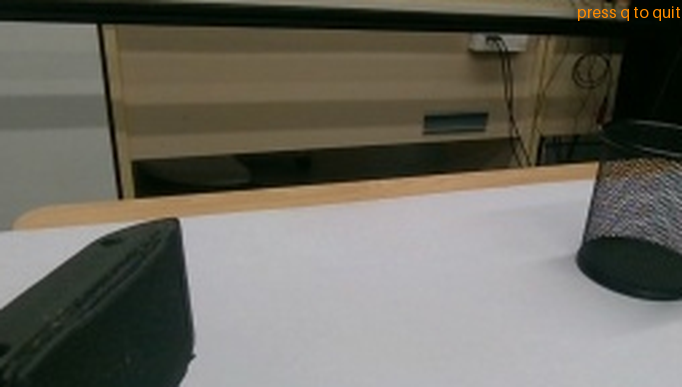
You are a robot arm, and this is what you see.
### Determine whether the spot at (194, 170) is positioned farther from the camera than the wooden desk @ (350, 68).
Yes

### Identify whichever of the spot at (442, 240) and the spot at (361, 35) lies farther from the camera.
The spot at (361, 35)

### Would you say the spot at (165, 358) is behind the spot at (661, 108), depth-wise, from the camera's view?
No

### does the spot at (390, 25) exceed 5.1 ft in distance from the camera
No

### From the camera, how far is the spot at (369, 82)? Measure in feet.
Roughly 5.1 ft

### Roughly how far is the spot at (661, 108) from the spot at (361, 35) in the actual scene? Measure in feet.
Roughly 2.6 ft

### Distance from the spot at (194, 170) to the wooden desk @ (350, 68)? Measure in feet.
Roughly 2.3 ft

